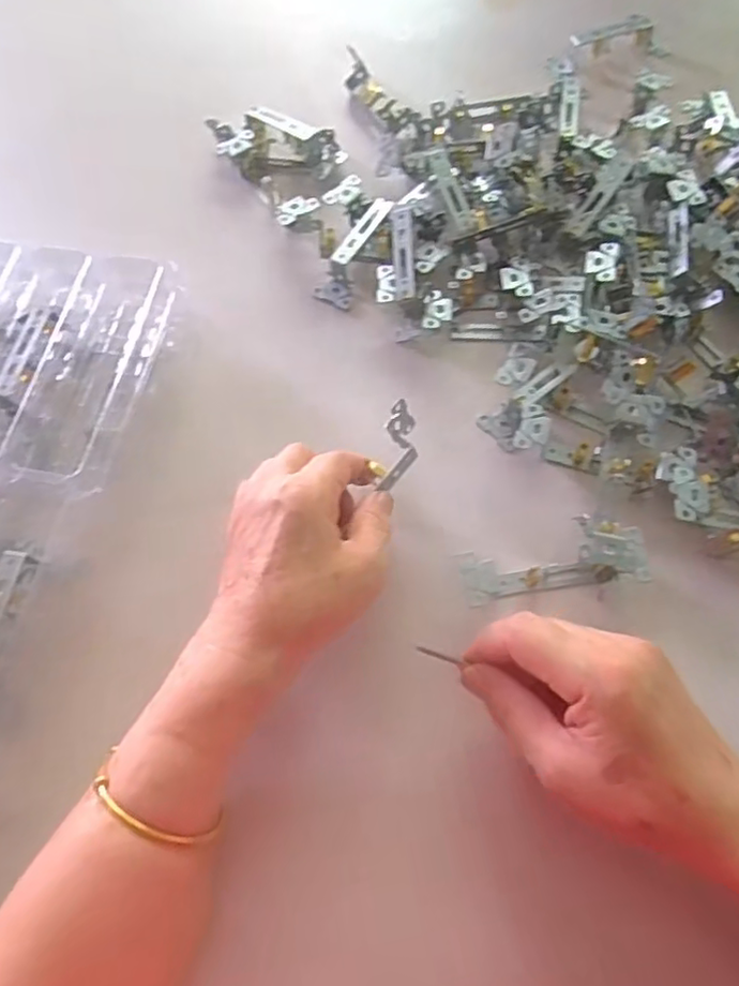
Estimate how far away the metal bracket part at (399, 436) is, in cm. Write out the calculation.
Edges: (403, 399), (386, 491)
Physical span ≈ 5.7 cm
Span in the image = √((403 − 386)² + (491 − 399)²) = 94 px
Focal length ≈ 680 px
Distance = focal length × physical span / span in the image = 680 × 5.7 / 94 = 41.2 cm
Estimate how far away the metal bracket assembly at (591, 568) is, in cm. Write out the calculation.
Edges: (460, 570), (643, 543)
Physical span ≈ 10.9 cm
Span in the image = √((643 − 460)² + (570 − 543)²) = 185 px
Distance = focal length × physical span / span in the image = 680 × 10.9 / 185 = 40.1 cm
